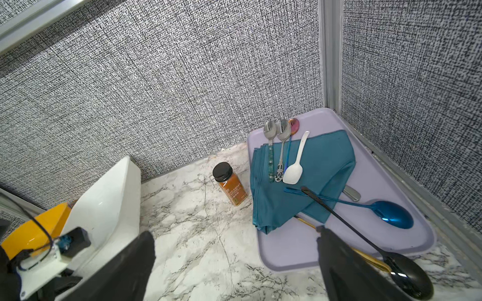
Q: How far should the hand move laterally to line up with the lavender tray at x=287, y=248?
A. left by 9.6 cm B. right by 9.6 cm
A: B
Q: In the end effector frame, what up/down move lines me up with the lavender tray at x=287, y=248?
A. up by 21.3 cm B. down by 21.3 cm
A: B
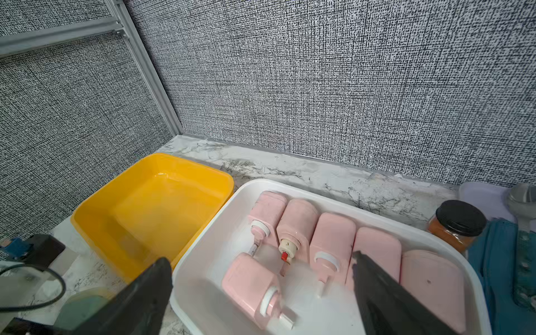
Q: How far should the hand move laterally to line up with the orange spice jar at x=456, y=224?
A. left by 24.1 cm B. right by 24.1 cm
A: B
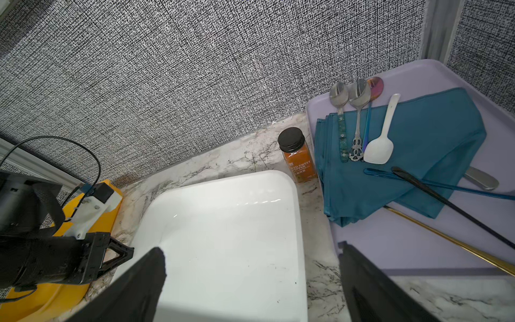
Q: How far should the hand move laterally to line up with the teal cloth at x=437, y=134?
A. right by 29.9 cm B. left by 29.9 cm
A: A
